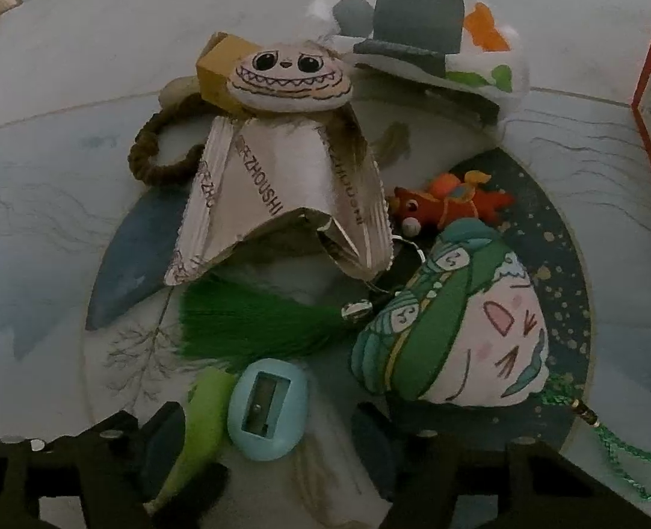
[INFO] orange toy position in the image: x=447, y=201
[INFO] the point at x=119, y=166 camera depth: 27.2 centimetres
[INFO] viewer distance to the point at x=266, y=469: 16.3 centimetres
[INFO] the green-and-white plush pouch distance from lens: 14.3 centimetres
